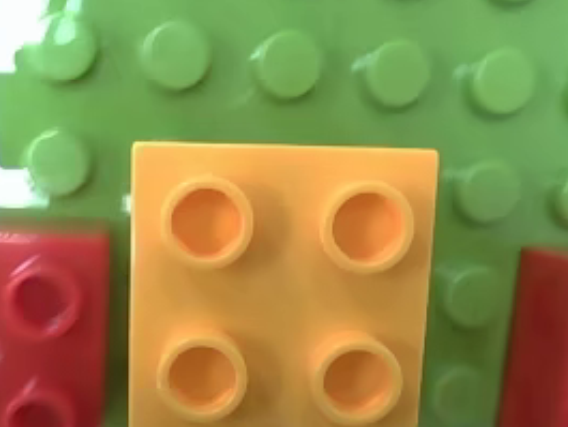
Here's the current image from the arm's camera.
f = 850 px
distance from camera to the point at 275,408?
(A) 7.9 inches (B) 3.7 inches
(B) 3.7 inches
distance from camera to the point at 127,166?
(A) 2.7 inches (B) 16.3 inches (C) 4.9 inches (D) 9.0 inches
(C) 4.9 inches
distance from camera to the point at 416,119?
(A) 3.6 inches (B) 7.6 inches (C) 5.2 inches (D) 10.9 inches
(C) 5.2 inches
distance from camera to the point at 395,320?
(A) 2.0 inches (B) 7.0 inches (C) 3.8 inches
(C) 3.8 inches
distance from camera to the point at 318,67?
(A) 5.0 inches (B) 14.7 inches (C) 25.1 inches (D) 8.6 inches
(A) 5.0 inches
distance from camera to the point at 395,264?
(A) 2.0 inches (B) 1.1 inches (C) 3.8 inches (D) 7.1 inches
(C) 3.8 inches
Estimate the distance between the camera and the point at 457,329.
(A) 2.7 inches (B) 5.4 inches
(B) 5.4 inches
